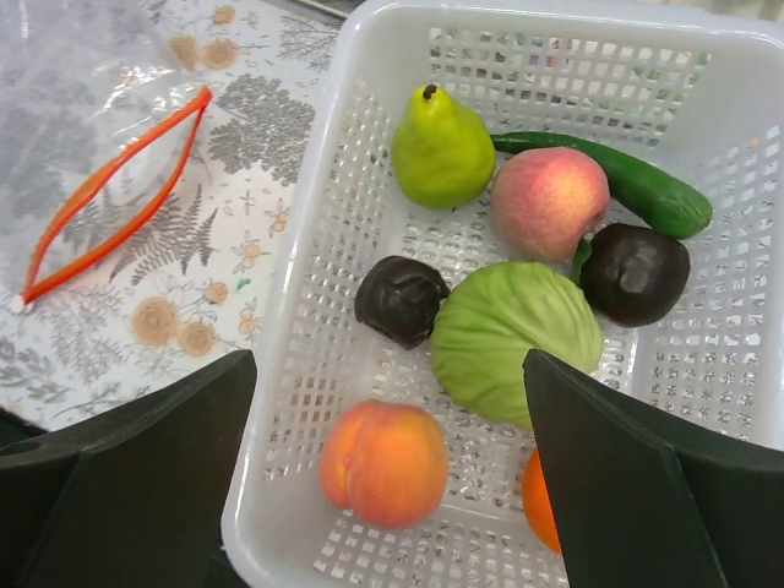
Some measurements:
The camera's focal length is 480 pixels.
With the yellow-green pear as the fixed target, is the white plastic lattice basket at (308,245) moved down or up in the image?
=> up
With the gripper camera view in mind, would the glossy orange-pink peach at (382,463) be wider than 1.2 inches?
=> yes
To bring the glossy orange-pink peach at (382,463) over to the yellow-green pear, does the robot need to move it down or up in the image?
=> up
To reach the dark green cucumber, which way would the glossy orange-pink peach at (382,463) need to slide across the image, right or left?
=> right
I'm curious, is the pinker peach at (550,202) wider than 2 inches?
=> yes
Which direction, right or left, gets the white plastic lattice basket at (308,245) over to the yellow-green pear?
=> right
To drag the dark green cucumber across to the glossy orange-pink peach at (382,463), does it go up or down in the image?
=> down
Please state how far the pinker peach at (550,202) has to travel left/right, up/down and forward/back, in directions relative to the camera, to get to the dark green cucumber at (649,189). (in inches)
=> right: 2.6 inches; up: 0.5 inches; forward: 0.6 inches
